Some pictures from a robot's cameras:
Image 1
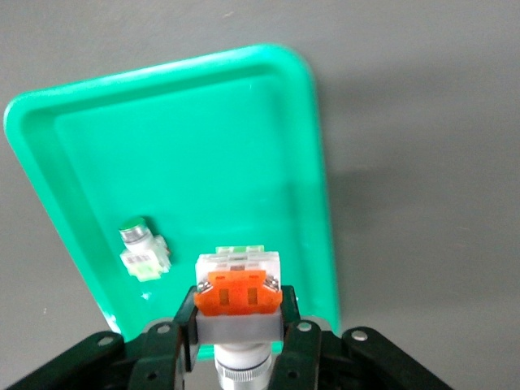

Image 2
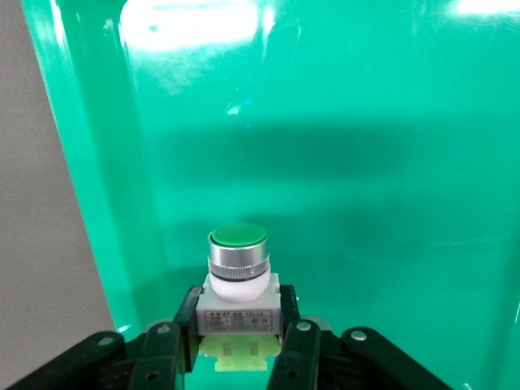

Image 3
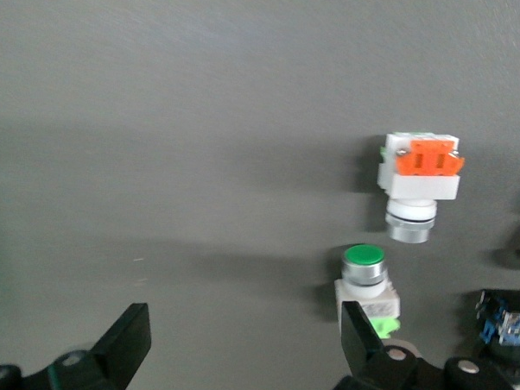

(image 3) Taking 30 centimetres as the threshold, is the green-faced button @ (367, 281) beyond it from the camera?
No.
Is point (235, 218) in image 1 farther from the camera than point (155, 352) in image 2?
Yes.
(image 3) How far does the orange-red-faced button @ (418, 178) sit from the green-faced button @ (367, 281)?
Around 7.3 centimetres.
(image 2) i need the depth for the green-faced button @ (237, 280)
Around 13.4 centimetres.
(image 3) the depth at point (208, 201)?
Around 22.8 centimetres.
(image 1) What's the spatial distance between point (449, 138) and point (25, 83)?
Around 38.3 centimetres.
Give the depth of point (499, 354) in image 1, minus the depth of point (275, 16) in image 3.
21.4 centimetres.
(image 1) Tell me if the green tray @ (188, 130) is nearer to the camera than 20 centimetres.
No.
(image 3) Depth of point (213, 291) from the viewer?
Around 25.2 centimetres.
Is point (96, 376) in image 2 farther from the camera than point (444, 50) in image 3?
No.
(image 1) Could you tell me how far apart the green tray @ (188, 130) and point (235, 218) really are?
Around 10.0 centimetres.
